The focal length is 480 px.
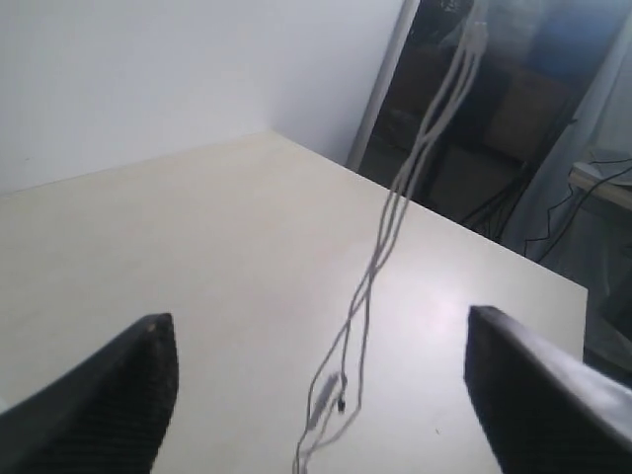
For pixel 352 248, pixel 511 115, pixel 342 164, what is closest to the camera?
pixel 352 248

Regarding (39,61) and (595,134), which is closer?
(39,61)

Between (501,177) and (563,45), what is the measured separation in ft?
2.012

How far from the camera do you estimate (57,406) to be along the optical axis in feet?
0.251

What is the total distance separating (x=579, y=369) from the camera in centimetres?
8.6

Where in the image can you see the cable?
(390, 218)

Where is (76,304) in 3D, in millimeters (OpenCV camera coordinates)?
(-237, 90, 490)

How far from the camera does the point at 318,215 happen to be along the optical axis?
806mm

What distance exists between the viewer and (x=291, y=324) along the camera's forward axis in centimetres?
55.6

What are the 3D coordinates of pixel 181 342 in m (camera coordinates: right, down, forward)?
(-0.132, 0.127, 0.486)

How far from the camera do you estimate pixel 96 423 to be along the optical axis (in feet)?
0.264

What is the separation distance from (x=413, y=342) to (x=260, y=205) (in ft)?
1.071

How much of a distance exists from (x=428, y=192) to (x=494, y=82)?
628 mm

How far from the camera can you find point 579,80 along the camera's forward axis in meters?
2.032

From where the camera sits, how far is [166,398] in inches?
4.37

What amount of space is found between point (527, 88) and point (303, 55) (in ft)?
5.044

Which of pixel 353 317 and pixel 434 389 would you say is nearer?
pixel 434 389

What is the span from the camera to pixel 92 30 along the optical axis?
57.4cm
